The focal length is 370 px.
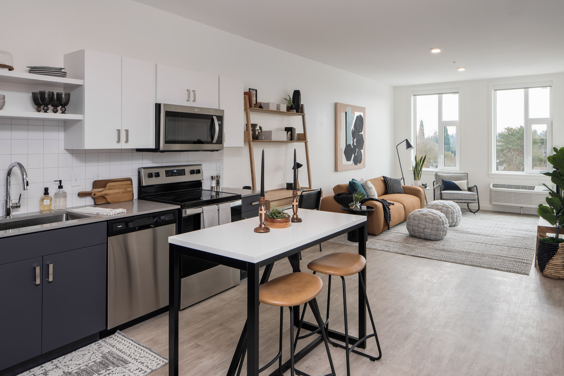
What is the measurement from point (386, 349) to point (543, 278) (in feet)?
8.00

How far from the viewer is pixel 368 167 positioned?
7878mm

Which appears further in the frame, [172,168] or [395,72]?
[395,72]

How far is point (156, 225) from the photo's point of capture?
2920 millimetres

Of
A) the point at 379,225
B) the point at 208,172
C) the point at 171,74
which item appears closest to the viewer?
the point at 171,74

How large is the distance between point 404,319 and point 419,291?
0.66m

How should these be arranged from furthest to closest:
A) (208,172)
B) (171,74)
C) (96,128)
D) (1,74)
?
(208,172)
(171,74)
(96,128)
(1,74)

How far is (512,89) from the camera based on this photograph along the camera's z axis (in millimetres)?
7643

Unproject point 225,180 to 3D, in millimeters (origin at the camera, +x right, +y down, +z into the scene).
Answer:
(-658, -86, 4352)

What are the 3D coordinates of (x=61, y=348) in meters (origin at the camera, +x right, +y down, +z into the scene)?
(-1.44, 1.04, 2.44)

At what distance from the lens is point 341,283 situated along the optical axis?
3.75 metres

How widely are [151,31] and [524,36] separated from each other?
4459 millimetres

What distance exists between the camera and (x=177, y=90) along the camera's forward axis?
3369 mm

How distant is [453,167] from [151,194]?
710 centimetres

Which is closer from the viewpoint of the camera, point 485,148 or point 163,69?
point 163,69

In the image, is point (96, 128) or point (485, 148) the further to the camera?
point (485, 148)

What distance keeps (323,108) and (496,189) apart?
13.7 ft

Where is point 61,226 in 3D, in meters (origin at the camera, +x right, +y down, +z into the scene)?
(-1.37, 0.24, 2.33)

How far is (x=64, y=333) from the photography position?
94.7 inches

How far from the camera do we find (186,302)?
3.14 meters

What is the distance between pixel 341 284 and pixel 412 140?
6.05 m

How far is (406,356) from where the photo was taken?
8.00 feet

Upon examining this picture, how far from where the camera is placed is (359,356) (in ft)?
8.10
